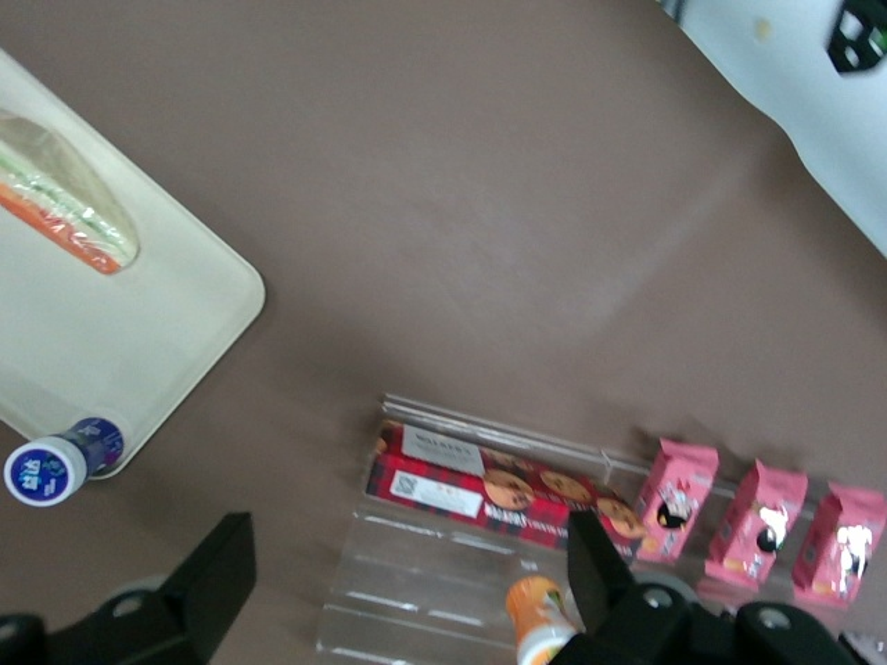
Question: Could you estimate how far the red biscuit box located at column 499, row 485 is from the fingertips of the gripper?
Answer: 293 mm

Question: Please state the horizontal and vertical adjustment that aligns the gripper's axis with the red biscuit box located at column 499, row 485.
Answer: right by 49 mm, down by 106 mm

